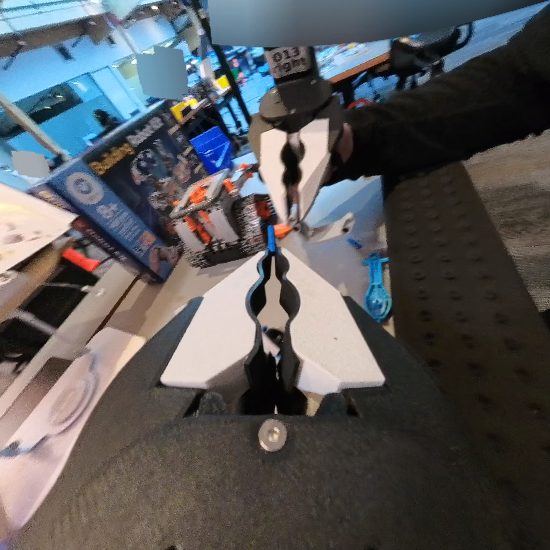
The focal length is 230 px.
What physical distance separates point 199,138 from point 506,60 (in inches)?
28.70

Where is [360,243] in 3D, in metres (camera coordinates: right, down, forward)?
(0.115, -0.042, 0.310)

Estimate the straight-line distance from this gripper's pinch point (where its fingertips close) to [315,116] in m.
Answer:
0.155

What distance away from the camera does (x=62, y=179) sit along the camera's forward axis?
321 mm

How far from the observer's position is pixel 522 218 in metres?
1.068

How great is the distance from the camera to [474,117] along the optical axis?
0.886ft

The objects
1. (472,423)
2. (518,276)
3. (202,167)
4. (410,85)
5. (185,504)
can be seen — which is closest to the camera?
(185,504)

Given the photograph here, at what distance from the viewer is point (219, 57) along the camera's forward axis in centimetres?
127.2

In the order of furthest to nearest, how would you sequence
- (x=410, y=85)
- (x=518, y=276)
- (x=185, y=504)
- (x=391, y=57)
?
(x=410, y=85), (x=391, y=57), (x=518, y=276), (x=185, y=504)

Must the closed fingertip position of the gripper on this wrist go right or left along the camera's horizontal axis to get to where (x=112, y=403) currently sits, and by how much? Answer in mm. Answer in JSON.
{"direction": "left", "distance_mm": 41}

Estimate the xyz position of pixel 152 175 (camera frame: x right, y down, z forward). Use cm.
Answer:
(-23.8, -19.4, 44.8)

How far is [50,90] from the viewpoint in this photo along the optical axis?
494.1 centimetres

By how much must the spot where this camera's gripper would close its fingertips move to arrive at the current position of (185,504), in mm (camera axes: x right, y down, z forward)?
(-16, 56, -111)

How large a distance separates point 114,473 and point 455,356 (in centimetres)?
21.3

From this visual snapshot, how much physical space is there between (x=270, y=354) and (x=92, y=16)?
27.459ft

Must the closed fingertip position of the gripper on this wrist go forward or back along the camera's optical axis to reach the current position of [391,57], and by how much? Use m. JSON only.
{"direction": "forward", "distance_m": 1.032}

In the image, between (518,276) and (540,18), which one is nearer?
(518,276)

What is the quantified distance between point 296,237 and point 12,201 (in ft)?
1.304

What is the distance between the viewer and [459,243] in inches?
9.07

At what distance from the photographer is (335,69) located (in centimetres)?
138.3

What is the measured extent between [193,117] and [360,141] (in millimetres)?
2909

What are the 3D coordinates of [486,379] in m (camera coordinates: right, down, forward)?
(0.146, 0.072, 0.159)

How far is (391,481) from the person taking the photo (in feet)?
0.140

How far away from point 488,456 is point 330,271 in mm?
207

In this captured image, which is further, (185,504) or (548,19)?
(548,19)

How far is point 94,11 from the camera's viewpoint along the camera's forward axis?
16.330ft

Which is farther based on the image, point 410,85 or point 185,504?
point 410,85
